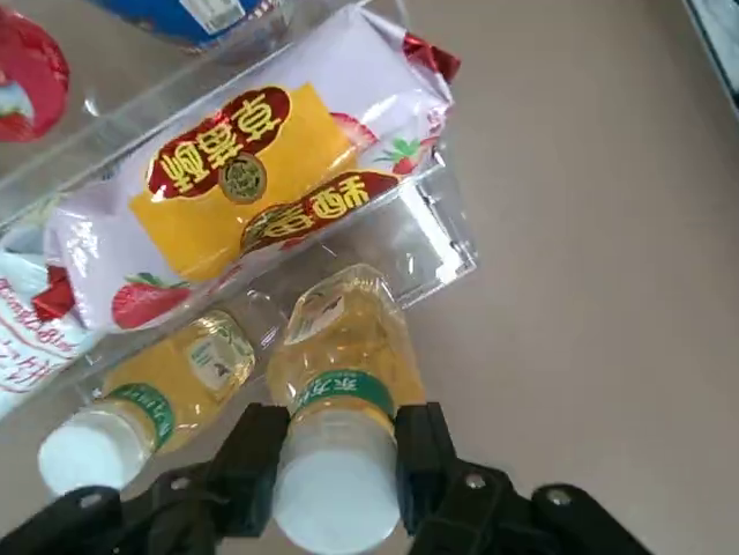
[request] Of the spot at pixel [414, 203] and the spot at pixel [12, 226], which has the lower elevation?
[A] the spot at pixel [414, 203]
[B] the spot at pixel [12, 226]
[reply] A
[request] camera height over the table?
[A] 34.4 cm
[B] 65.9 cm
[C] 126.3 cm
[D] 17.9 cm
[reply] A
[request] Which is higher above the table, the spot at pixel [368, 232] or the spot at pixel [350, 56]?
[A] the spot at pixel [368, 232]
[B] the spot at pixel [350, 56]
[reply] B
